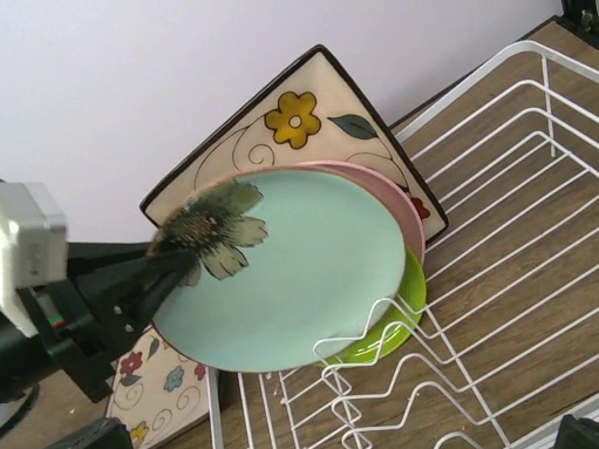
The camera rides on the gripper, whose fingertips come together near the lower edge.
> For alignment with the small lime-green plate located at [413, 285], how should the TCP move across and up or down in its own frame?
Right 64 mm / down 106 mm
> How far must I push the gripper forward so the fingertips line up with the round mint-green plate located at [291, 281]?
256 mm
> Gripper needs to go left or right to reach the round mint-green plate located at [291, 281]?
Left
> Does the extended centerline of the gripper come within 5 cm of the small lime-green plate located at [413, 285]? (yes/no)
No
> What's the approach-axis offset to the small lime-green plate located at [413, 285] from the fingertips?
301 mm
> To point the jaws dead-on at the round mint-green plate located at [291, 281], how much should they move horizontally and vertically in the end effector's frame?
Left 40 mm / down 82 mm
